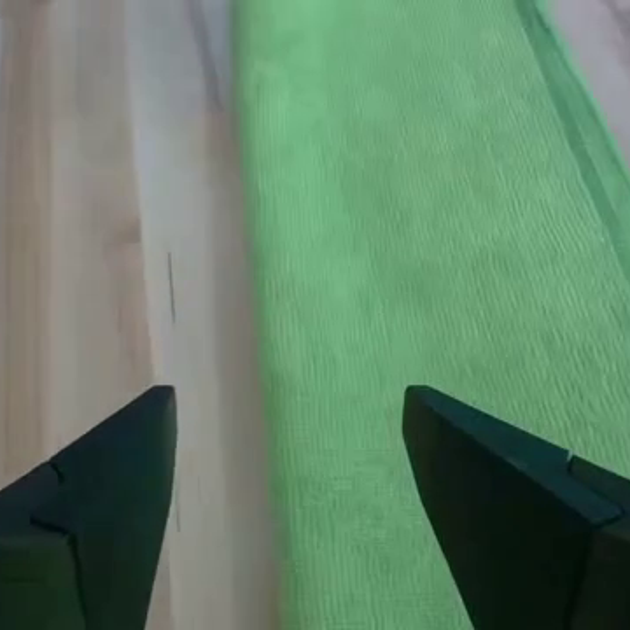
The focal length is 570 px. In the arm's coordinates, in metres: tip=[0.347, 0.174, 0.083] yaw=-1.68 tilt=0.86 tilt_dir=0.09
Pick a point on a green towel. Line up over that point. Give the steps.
Green towel: at (466, 270)
Spot straight below the gripper: (346, 491)
Error right in the image: about 0.052 m
Error up in the image: about 0.079 m
Image right, in the arm's axes = (cos(yaw), sin(yaw)) = (cos(-1.68), sin(-1.68)) = (-0.109, -0.994)
Image up, in the arm's axes = (-sin(yaw), cos(yaw)) = (0.994, -0.109)
Move = error right * image right + error up * image up = 0.052 * (-0.109, -0.994) + 0.079 * (0.994, -0.109) = (0.073, -0.060) m
Goal = tip + move = (0.347, 0.174) + (0.073, -0.060) = (0.420, 0.114) m
Length of the move = sqrt(0.073^2 + (-0.060)^2) = 0.094 m
Lined up before the move (within 0.02 m)? 0.094 >= 0.02, so no
